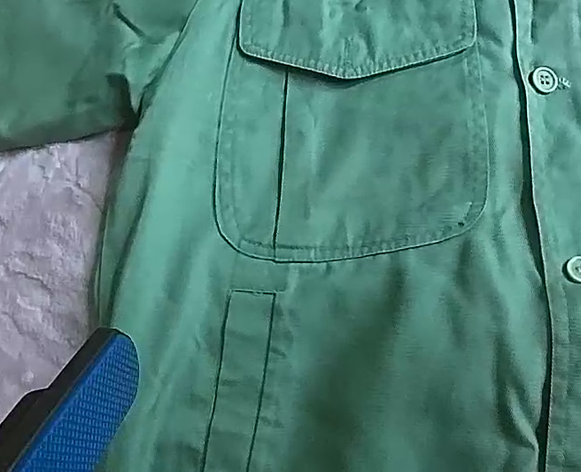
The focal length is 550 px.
please estimate depth for the spot at pixel column 336, row 312
In mm, please. Answer in a sentence.
The depth is 250 mm.
200 mm — is the spot at pixel column 36, row 139 closer than that to the camera?
Nope
Is the spot at pixel column 470, row 203 nearer to the camera than the spot at pixel column 518, row 469, or the other way round? Tell me briefly.
Looks like the spot at pixel column 518, row 469.
Check whether the distance from the camera to the spot at pixel column 33, row 283 is below 200 mm.
Nope
Camera-to-spot at pixel column 484, row 55 range in mm? Tell me briefly.
About 272 mm from the camera.
What's the distance from my viewpoint to the spot at pixel column 329, row 285 in mm? Answer in a sentence.
The camera is 255 mm from the spot at pixel column 329, row 285.
